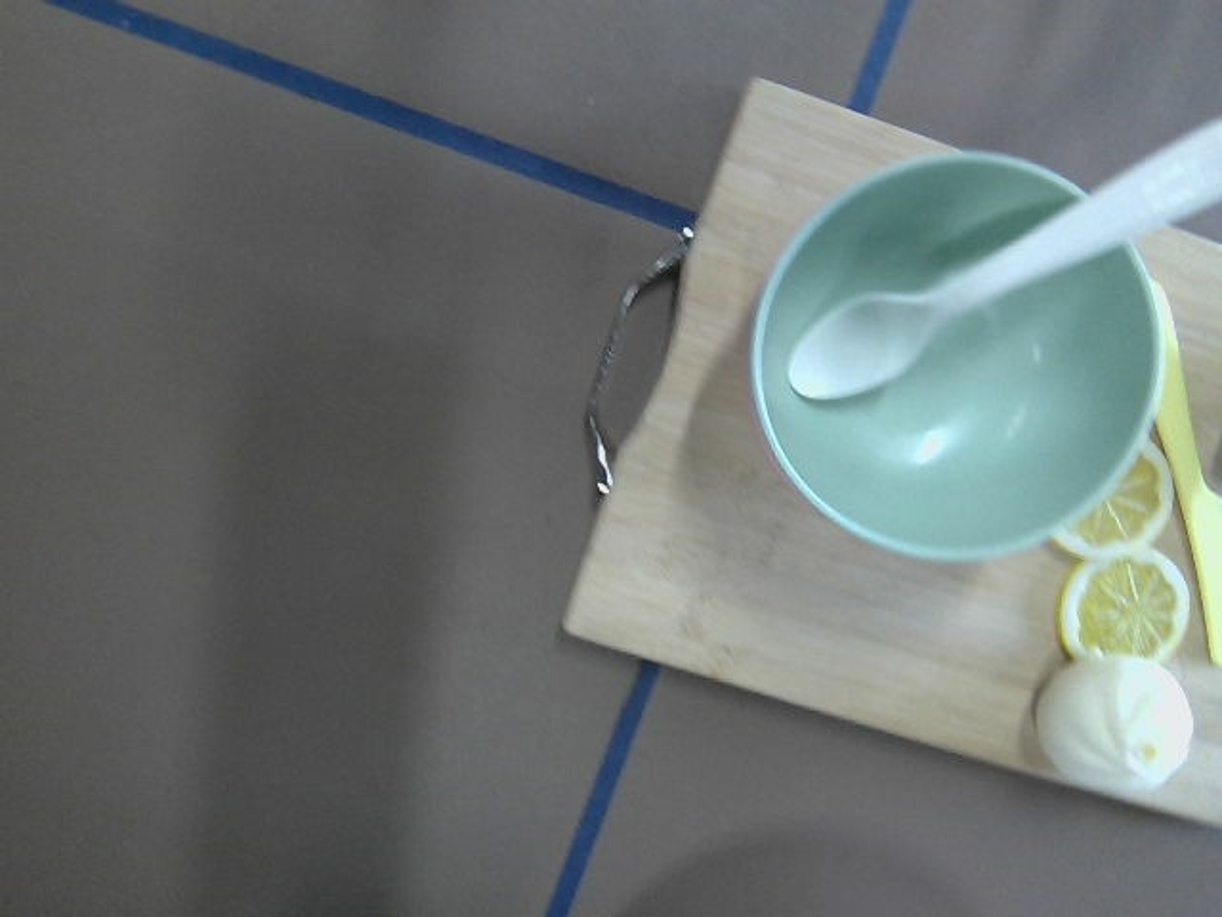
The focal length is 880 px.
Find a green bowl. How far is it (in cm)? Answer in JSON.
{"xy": [1020, 419], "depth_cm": 32.8}
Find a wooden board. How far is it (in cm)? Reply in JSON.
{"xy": [715, 574], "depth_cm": 36.6}
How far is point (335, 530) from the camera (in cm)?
36.6
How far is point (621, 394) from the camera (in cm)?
36.8
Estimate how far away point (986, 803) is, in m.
0.39
